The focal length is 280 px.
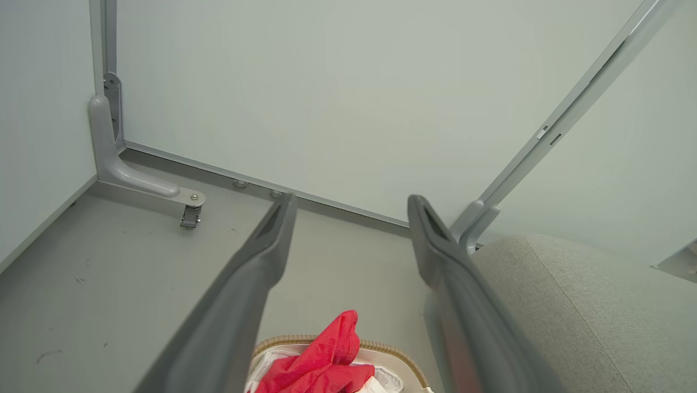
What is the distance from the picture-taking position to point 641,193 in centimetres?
84.2

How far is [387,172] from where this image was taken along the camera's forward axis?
0.76 m

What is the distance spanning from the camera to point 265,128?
0.67 meters

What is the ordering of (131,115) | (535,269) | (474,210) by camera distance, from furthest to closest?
(474,210) > (131,115) > (535,269)

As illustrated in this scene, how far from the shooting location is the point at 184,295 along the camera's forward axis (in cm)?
52.8

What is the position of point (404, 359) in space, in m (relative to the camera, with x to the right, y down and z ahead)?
(0.097, 0.279, 0.455)

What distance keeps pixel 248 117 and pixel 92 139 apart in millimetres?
307

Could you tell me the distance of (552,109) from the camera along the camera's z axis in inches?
26.53

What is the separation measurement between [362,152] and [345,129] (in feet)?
0.26

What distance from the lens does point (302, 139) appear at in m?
0.69

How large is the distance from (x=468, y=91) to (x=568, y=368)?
1.850 feet

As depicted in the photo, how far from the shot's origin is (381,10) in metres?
0.54

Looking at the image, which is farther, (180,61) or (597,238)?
(597,238)

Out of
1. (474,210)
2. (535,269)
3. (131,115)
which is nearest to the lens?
(535,269)

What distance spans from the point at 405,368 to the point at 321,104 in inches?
22.12

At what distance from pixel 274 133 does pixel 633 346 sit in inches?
30.36

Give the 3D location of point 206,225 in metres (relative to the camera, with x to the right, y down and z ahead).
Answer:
(-0.354, 0.073, 0.675)

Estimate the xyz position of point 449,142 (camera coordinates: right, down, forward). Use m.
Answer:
(0.261, -0.139, 0.715)

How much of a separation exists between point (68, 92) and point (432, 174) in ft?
2.57

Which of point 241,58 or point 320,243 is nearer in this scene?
point 241,58

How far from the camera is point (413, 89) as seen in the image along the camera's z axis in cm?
63.0

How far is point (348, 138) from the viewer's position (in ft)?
2.28

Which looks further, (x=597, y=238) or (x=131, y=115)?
(x=597, y=238)
